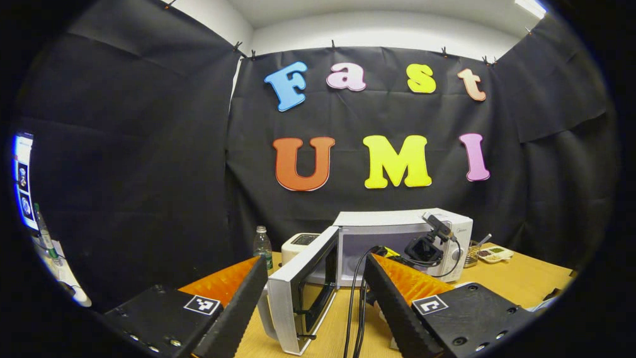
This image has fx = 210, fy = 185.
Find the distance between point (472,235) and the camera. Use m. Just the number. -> 0.762
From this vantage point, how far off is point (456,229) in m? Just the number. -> 0.415
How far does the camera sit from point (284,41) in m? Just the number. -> 1.434
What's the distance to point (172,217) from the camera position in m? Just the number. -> 0.675
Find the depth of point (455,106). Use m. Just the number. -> 0.866
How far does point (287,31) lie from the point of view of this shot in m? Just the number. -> 1.455
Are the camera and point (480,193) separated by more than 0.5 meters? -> Yes
